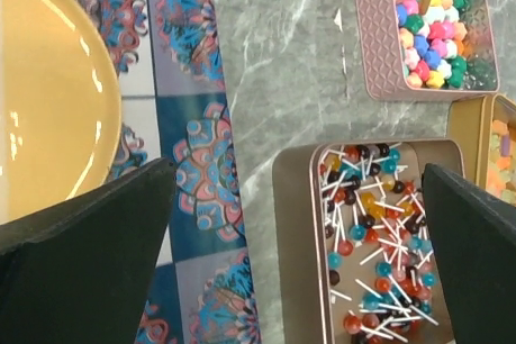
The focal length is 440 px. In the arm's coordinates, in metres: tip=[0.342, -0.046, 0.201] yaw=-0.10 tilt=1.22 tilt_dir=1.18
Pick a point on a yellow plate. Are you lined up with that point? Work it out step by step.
Yellow plate: at (38, 91)
Spot straight below the gripper: (138, 196)
Error right in the image ~ -0.067 m
Error up in the image ~ 0.059 m
Image right, in the arm's axes = (cos(yaw), sin(yaw)) = (cos(-0.10), sin(-0.10)) = (0.995, -0.100)
Image up, in the arm's axes = (-sin(yaw), cos(yaw)) = (0.100, 0.995)
Move = error right * image right + error up * image up = -0.067 * (0.995, -0.100) + 0.059 * (0.100, 0.995) = (-0.061, 0.065) m
New position = tip + move = (0.342, -0.046) + (-0.061, 0.065) = (0.281, 0.019) m
Distance to move = sqrt((-0.061)**2 + 0.065**2) = 0.089 m
Lined up (within 0.02 m)? 0.089 >= 0.02, so no
